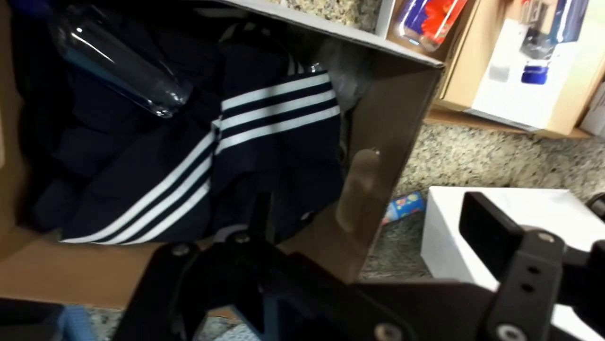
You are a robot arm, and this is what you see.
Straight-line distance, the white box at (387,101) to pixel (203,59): 8.0 in.
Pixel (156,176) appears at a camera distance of 16.5 in.
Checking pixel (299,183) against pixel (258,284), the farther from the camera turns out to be pixel (299,183).
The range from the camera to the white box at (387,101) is 14.3 in.
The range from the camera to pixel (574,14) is 17.4 in.
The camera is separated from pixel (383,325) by 2.8 in.
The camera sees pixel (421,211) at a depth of 24.8 in.
